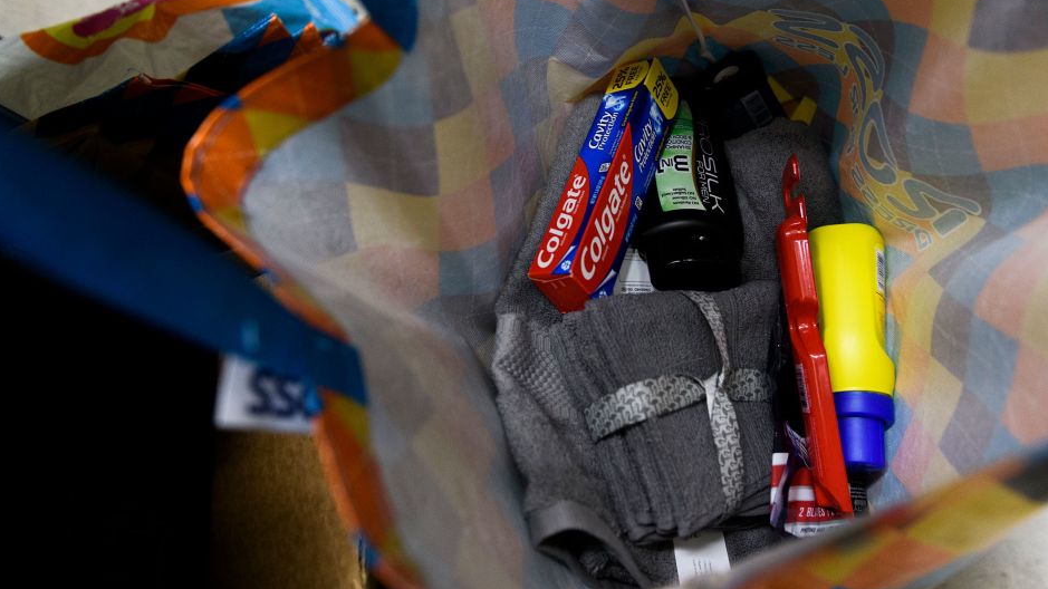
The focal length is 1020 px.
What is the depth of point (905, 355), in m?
0.556
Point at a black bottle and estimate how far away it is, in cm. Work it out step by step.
Pixel: (691, 211)
Edges: (691, 100), (691, 288)
Size in pixels = 288 − 100 = 188 px
True size ≈ 10.6 cm
Depth = focal length × true size / size in pixels = 1020 × 10.6 / 188 = 57.5 cm
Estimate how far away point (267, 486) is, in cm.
56.3
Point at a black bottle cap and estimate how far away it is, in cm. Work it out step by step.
Pixel: (691, 262)
Edges: (644, 254), (739, 269)
Size in pixels = √((739 − 644)² + (269 − 254)²) = 96 px
True size ≈ 5.3 cm
Depth = focal length × true size / size in pixels = 1020 × 5.3 / 96 = 56.3 cm
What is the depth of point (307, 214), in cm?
44.2
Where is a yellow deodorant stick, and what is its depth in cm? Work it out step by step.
Pixel: (855, 339)
Edges: (845, 222), (869, 480)
Size in pixels = √((869 − 845)² + (480 − 222)²) = 259 px
True size ≈ 14.3 cm
Depth = focal length × true size / size in pixels = 1020 × 14.3 / 259 = 56.3 cm
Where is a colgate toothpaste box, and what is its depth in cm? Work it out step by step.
Pixel: (605, 187)
Edges: (558, 307), (656, 61)
Size in pixels = √((656 − 558)² + (307 − 61)²) = 265 px
True size ≈ 14.5 cm
Depth = focal length × true size / size in pixels = 1020 × 14.5 / 265 = 55.8 cm
